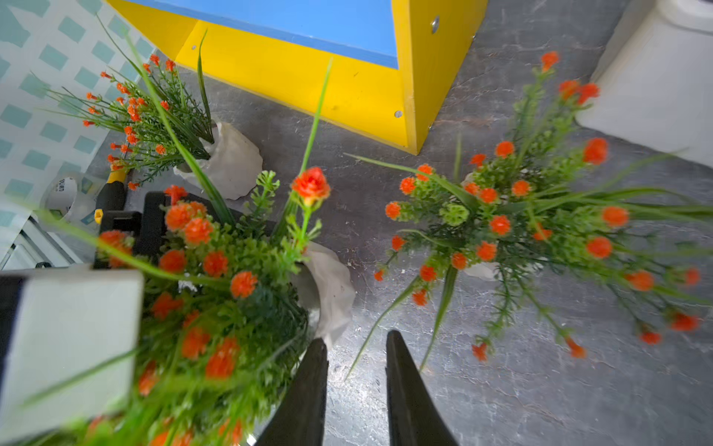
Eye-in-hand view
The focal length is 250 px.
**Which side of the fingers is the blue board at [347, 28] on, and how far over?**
5 millimetres left.

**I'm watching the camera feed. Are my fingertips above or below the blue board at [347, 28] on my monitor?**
Below.

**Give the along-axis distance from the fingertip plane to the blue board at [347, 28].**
About 184 millimetres.

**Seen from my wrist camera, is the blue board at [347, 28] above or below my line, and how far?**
124 millimetres up.

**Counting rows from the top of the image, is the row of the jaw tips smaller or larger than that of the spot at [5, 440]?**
Smaller.

